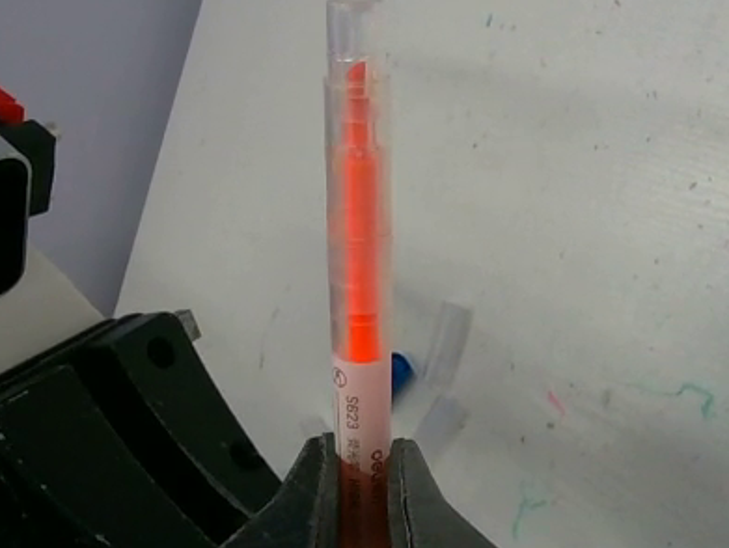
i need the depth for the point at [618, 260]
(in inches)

Approximately 11.7in.

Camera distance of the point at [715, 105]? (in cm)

Approximately 27.8cm.

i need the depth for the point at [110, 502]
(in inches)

Approximately 6.0in.

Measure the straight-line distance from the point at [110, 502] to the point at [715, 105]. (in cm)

Approximately 25.0cm.

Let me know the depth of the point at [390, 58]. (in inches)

Approximately 17.2in.

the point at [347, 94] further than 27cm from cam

No.

